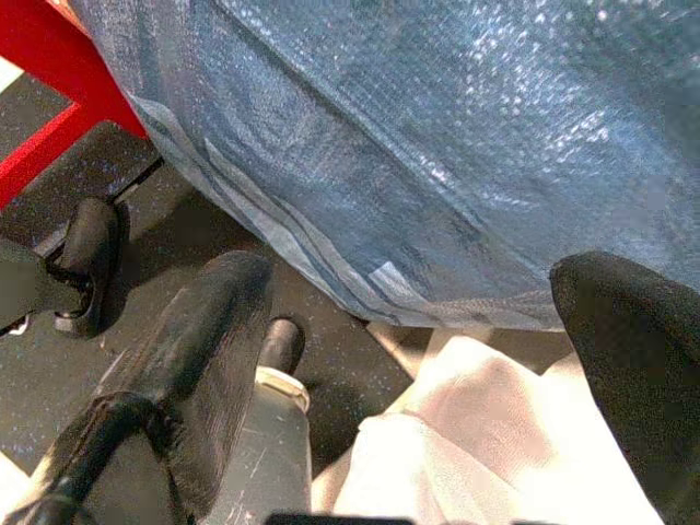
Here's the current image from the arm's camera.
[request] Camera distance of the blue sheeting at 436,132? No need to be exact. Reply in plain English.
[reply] I'd say 13 centimetres.
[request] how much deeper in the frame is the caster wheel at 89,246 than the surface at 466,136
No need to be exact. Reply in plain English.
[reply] Around 45 centimetres, I think.
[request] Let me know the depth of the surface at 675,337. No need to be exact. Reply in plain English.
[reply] Roughly 6 centimetres from the viewpoint.
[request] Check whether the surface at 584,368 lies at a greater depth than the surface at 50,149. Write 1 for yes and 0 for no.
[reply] 0
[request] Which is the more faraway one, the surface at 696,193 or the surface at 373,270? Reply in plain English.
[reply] My answer is the surface at 373,270.
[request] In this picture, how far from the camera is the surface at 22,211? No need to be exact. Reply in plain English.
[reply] 61 centimetres from the camera.
